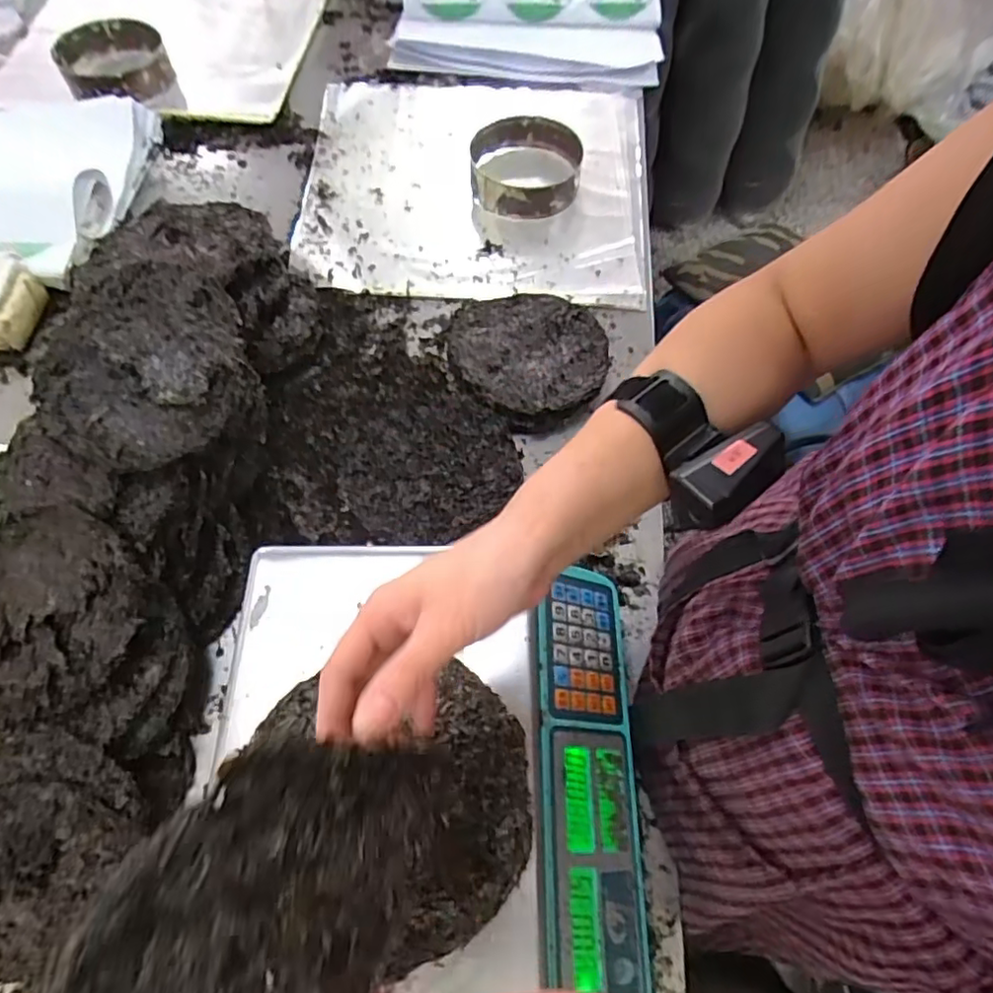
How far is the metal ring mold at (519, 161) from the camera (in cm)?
96.8
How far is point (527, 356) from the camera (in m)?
0.789
